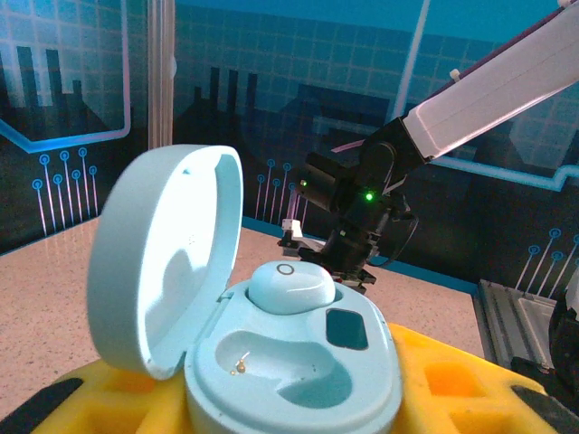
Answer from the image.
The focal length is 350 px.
### Measure the seated earbud for me, longest side.
2.3 cm

### How far away from the viewer does the charging case sit?
7.4 cm

